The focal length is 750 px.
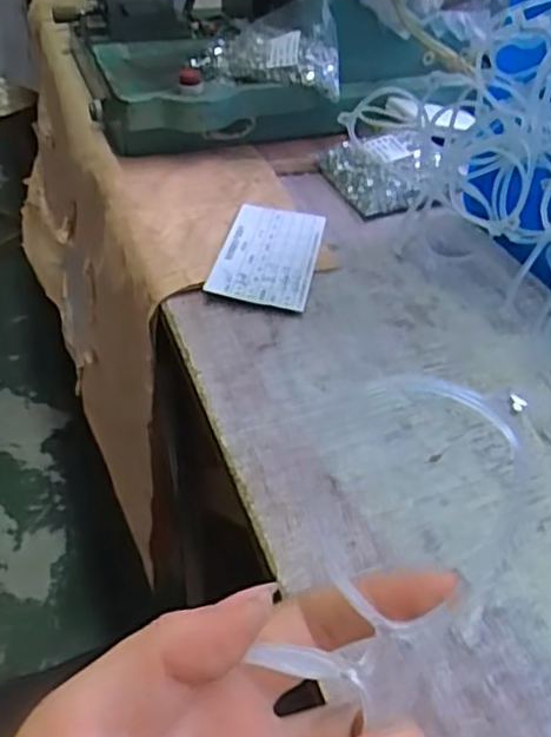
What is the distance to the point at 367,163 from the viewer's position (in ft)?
2.202

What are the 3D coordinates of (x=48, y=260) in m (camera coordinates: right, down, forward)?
(-0.318, -0.153, 1.034)

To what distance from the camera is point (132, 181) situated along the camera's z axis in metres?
0.661

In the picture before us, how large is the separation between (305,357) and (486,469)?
135mm

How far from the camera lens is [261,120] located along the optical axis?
703mm

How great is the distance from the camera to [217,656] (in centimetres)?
17.5

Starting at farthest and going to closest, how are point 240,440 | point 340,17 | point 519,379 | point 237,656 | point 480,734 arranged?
point 340,17
point 519,379
point 240,440
point 480,734
point 237,656

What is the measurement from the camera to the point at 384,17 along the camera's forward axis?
0.723 m

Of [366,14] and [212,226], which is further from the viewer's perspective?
[366,14]

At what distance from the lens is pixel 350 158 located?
682mm

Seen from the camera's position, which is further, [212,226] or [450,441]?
[212,226]

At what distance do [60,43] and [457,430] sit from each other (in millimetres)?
795

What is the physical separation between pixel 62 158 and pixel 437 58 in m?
0.497

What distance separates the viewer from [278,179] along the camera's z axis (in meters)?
0.683

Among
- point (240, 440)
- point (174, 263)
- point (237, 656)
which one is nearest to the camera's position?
point (237, 656)

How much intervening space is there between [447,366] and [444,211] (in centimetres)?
19.0

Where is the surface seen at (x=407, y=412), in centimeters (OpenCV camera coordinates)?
(8.2, 2.6, 46.6)

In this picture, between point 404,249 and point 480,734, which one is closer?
point 480,734

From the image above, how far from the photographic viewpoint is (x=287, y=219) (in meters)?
0.625

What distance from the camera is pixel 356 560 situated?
0.385 meters

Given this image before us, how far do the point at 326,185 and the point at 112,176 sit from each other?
19.7 centimetres

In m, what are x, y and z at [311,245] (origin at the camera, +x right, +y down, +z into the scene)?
(0.029, -0.100, 0.601)

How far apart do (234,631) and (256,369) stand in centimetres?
31.9
